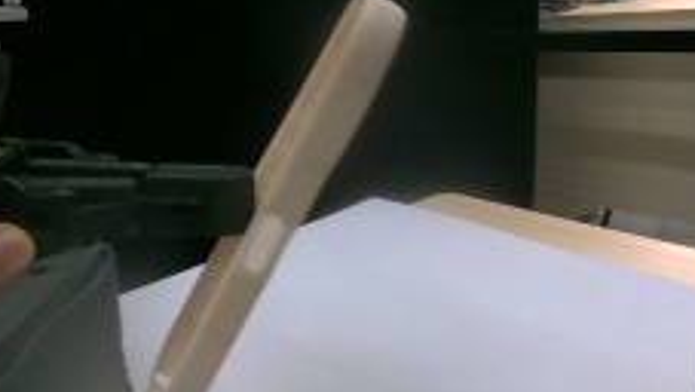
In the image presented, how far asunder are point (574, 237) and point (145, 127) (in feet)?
3.33

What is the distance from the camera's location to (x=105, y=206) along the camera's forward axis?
233 mm

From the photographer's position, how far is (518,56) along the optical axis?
1.39 m

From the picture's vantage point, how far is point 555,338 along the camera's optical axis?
40.8 cm

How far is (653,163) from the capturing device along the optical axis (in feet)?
5.25

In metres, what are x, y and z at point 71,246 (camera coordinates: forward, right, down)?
(0.227, -0.094, 0.017)

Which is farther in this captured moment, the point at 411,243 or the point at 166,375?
the point at 411,243

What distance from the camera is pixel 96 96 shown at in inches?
51.42

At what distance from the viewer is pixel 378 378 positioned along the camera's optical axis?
0.39 meters

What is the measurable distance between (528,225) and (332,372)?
308 millimetres

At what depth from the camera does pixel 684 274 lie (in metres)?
0.50

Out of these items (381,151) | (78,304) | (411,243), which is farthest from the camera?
(381,151)

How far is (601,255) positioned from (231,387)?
33.0cm

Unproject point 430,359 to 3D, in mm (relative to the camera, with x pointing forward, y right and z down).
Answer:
(405, 51, 101)

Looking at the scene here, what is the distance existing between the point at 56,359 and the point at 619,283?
448mm

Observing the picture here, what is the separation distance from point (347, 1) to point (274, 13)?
8.27 inches

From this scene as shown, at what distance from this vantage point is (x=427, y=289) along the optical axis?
1.620 ft

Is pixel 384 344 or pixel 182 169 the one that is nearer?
pixel 182 169

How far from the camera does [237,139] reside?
5.001ft

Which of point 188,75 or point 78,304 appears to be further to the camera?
point 188,75

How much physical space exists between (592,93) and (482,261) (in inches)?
51.11

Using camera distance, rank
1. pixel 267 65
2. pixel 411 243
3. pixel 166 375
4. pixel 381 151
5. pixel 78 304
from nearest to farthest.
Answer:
pixel 78 304
pixel 166 375
pixel 411 243
pixel 267 65
pixel 381 151

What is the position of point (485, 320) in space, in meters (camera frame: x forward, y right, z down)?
(0.441, 0.092, 0.083)
